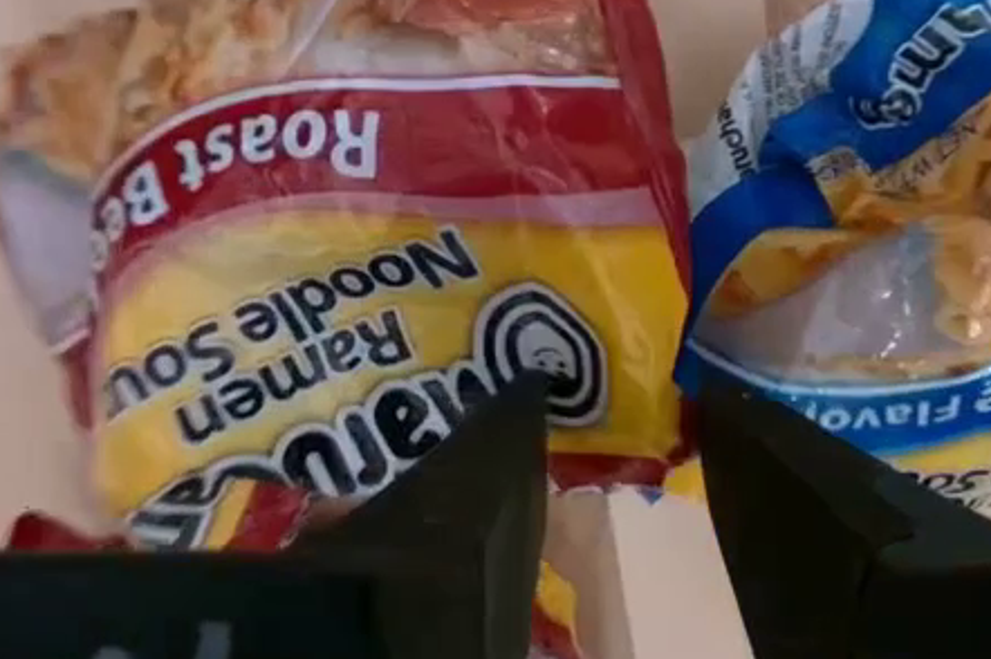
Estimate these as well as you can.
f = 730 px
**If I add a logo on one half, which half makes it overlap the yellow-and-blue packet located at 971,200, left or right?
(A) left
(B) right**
(B)

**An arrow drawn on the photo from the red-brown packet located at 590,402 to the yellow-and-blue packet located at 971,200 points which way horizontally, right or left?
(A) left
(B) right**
(B)

